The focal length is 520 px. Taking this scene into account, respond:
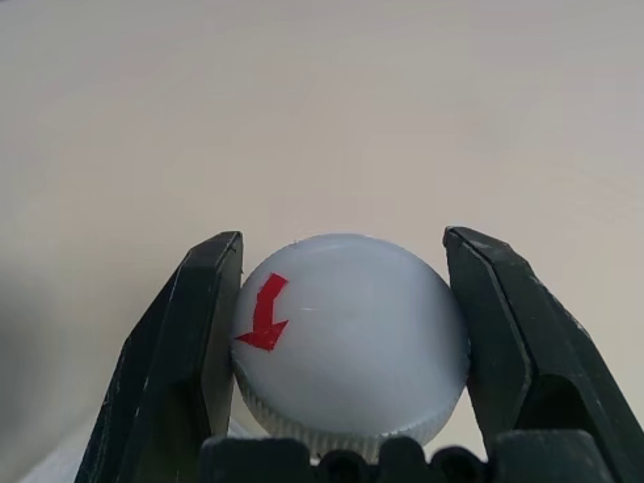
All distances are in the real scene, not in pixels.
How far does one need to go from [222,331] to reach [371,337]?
0.096 ft

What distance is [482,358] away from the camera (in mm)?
103

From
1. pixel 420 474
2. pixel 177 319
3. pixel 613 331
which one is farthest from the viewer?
pixel 613 331

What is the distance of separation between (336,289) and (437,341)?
0.076 ft

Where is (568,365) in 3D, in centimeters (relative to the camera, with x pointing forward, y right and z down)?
(8.2, 3.8, 1.9)

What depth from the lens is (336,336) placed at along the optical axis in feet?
0.339

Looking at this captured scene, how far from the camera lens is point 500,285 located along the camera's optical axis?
99 millimetres

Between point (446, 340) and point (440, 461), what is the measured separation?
0.153 feet

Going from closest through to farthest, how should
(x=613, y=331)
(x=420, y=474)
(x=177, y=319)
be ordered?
(x=420, y=474), (x=177, y=319), (x=613, y=331)

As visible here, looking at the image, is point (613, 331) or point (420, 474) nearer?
point (420, 474)

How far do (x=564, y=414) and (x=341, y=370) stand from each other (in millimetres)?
38

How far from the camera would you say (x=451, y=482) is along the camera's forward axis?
6.3 centimetres

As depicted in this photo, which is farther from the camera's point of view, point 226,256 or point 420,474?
point 226,256

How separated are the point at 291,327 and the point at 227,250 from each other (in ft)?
0.073

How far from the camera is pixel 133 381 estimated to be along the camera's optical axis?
78 millimetres

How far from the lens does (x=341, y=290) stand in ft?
0.360

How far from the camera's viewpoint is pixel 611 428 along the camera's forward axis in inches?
2.90

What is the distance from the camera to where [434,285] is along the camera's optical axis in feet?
0.378

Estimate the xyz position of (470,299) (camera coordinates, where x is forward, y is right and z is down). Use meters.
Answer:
(0.111, 0.031, 0.012)

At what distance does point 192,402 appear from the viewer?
3.17 inches

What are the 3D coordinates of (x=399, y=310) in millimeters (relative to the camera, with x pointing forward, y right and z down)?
(109, 16, 14)

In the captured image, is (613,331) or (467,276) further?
(613,331)
